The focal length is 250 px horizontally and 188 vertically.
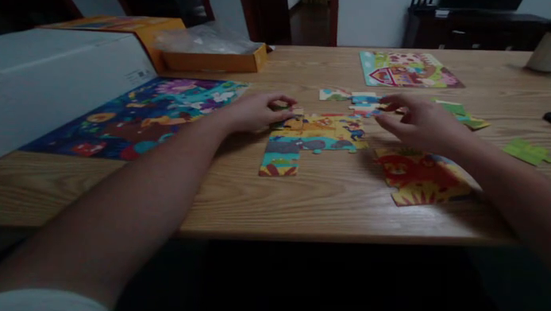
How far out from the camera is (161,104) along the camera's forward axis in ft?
1.74

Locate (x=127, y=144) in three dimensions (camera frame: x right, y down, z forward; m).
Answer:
(-0.216, -0.027, 0.441)

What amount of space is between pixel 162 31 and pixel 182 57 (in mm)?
87

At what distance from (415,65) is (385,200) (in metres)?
0.56

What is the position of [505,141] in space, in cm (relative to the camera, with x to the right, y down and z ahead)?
(37.0, -2.3, 34.0)

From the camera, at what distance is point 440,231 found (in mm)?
261

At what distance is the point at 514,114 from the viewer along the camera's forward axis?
0.38m

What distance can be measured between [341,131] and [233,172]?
0.18 metres

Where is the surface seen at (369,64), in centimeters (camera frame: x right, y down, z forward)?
(25.8, -33.5, 62.4)

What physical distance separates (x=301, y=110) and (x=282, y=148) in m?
0.10

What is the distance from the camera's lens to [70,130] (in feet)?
1.61

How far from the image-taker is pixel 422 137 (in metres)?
0.26

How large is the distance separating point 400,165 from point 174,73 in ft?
2.04

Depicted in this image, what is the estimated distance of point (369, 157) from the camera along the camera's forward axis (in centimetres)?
35.3

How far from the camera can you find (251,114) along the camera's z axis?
1.208 feet

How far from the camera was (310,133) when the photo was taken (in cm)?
41.0

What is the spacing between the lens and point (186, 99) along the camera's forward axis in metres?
0.54

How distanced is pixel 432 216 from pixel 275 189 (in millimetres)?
188
